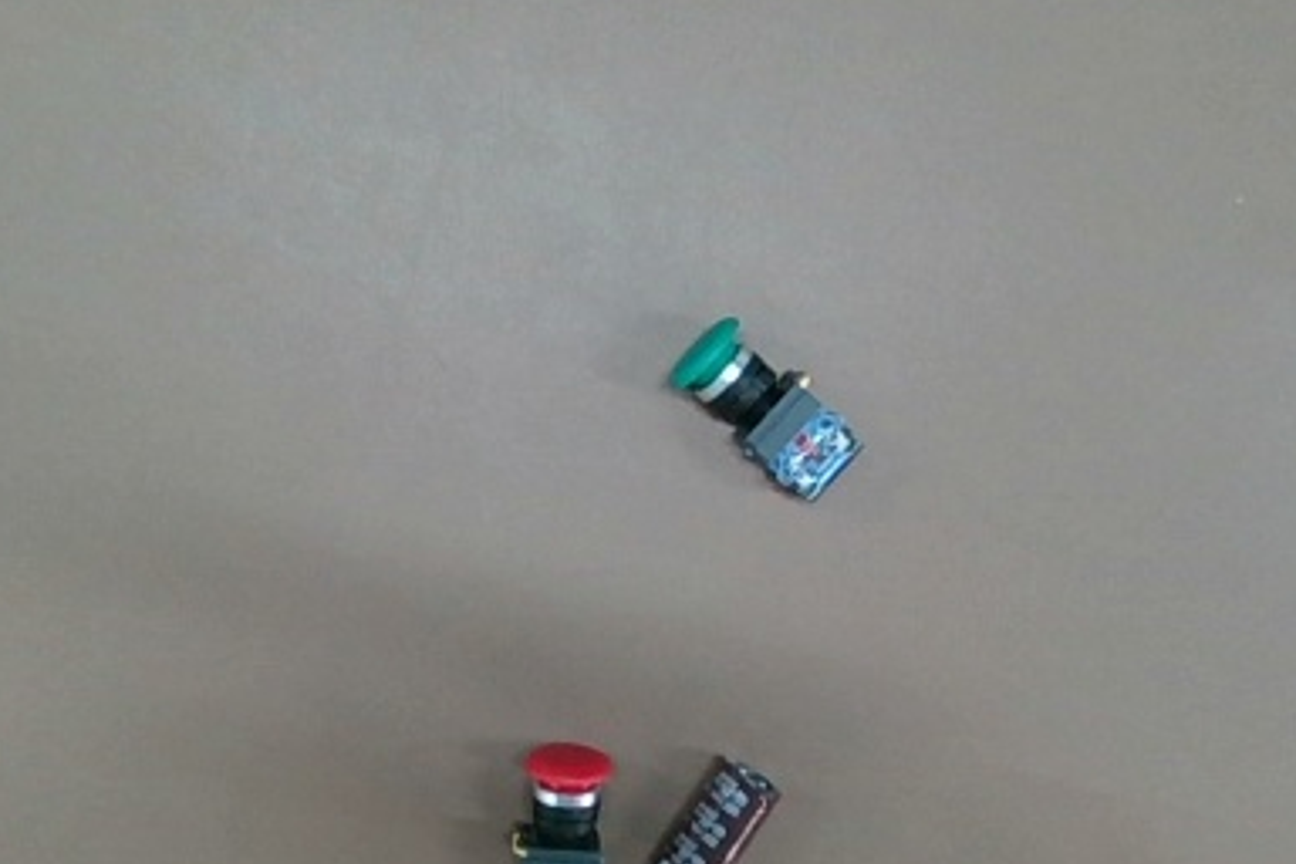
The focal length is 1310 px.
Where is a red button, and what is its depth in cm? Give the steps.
Position in the image: (561, 767)
Opposite edges: (528, 767), (612, 767)
Span in the image = 612 - 528 = 84 px
Actual span ≈ 3.6 cm
Distance = focal length × actual span / span in the image = 1310 × 3.6 / 84 = 56.1 cm
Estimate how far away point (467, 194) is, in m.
0.55
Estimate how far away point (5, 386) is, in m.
0.55
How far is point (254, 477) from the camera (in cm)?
56.1
